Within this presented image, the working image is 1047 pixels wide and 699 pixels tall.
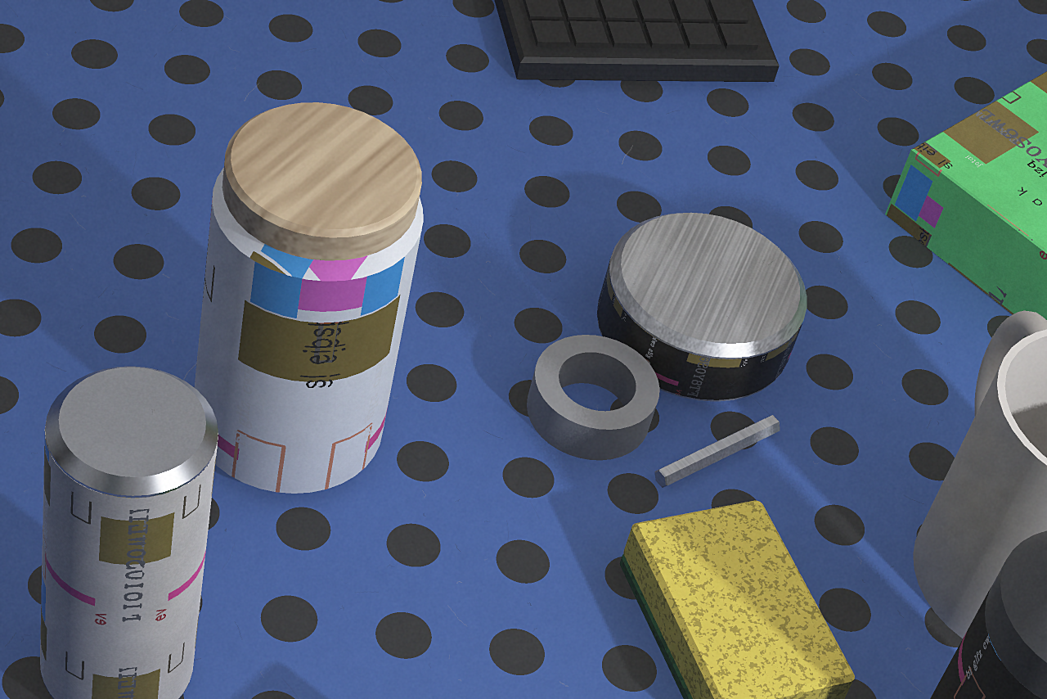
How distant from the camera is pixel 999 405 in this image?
786mm

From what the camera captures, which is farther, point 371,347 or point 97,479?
point 371,347

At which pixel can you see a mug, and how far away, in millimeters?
(990, 477), 796 millimeters

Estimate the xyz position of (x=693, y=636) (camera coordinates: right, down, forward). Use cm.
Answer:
(6.2, 10.4, 78.7)

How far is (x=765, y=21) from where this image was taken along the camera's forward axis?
1093 mm

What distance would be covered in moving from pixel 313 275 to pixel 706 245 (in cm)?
23.2

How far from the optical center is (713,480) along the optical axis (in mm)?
875

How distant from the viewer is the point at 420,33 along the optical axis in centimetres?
103.8

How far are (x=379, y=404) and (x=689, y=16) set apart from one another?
1.082 ft

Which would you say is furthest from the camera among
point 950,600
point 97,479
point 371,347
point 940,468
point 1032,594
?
point 940,468

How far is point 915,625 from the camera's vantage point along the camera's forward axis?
0.84 meters

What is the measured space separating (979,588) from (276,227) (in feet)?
0.99

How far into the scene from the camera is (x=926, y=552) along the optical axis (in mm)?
849

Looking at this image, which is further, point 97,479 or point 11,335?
point 11,335

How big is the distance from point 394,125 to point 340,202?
25.4 centimetres

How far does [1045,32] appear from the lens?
112.9 cm

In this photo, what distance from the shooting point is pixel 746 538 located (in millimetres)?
823

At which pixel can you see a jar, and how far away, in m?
(307, 293), 0.746 m

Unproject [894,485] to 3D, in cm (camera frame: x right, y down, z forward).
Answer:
(15.3, 5.6, 89.0)
